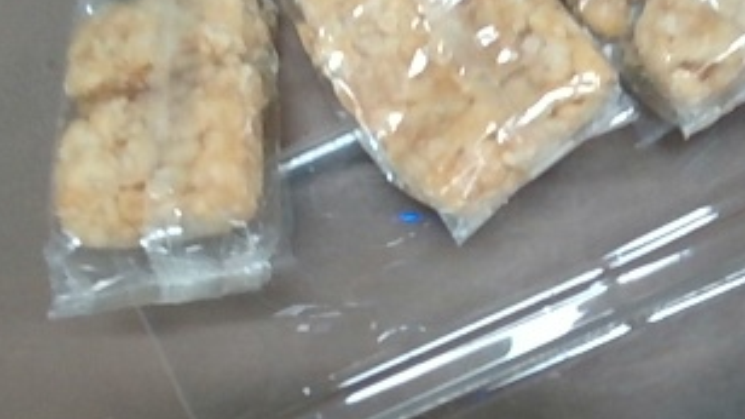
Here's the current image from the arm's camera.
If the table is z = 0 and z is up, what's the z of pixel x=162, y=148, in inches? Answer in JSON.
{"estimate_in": 2.0}
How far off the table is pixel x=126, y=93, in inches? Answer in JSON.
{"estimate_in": 1.4}
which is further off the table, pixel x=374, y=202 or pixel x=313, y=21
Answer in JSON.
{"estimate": "pixel x=313, y=21"}
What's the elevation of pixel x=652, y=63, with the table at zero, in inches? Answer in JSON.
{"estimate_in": 2.0}
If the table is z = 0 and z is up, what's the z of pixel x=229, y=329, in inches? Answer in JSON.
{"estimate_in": 0.0}
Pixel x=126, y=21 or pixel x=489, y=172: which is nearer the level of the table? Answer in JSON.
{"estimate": "pixel x=126, y=21"}
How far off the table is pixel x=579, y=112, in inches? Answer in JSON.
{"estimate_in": 2.2}
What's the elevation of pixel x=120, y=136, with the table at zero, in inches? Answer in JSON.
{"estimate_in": 1.6}
